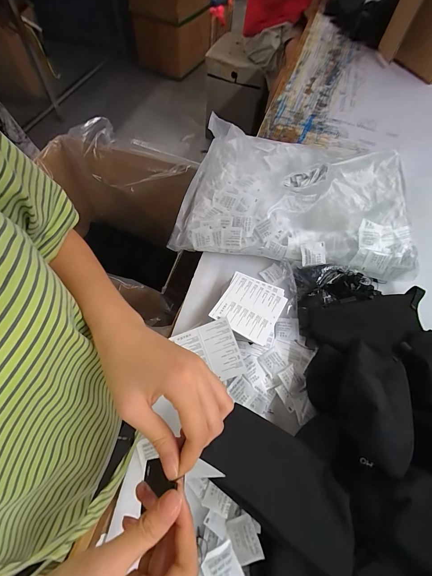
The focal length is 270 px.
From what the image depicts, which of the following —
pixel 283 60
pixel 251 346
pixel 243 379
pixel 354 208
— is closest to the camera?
pixel 243 379

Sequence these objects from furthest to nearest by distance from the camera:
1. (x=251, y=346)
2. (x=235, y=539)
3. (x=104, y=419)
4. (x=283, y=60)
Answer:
(x=283, y=60)
(x=251, y=346)
(x=235, y=539)
(x=104, y=419)

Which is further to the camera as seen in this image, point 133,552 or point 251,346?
point 251,346

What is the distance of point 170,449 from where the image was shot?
195 millimetres

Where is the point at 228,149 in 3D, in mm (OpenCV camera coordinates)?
(27, -301, 589)

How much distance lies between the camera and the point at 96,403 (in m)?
0.256

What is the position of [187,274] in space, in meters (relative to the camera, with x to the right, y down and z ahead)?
(-0.076, -0.036, 0.722)

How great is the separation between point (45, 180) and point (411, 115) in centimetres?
116.3

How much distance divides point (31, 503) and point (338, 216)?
0.586 m

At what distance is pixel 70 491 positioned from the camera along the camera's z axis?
0.250 meters

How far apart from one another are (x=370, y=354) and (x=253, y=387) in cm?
17.4

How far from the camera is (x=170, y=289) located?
27.23 inches

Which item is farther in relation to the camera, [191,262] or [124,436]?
[191,262]

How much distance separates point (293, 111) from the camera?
0.883 m

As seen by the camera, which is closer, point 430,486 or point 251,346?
point 430,486

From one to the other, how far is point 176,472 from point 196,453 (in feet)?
0.074

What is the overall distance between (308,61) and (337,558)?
1580mm

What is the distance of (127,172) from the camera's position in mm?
921

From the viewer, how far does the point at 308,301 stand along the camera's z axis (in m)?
0.471

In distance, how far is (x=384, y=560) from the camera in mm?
285

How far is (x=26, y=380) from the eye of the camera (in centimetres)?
18.5

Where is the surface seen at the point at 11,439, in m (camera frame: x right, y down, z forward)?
(-0.143, 0.106, 0.182)

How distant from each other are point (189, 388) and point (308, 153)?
62.1 cm
